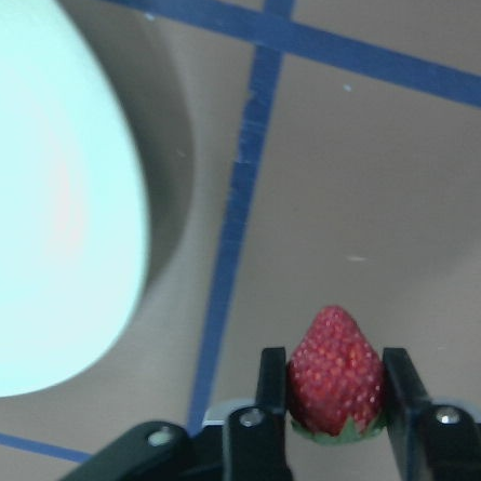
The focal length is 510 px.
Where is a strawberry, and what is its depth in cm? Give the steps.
Pixel: (335, 366)
Edges: (335, 306), (335, 442)
Apparent size = 442 - 306 = 136 px
True size ~ 3.9 cm
Distance = focal length * true size / apparent size = 510 * 3.9 / 136 = 14.6 cm
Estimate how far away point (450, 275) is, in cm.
20.2
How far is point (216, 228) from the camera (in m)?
0.199
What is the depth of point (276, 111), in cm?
17.5
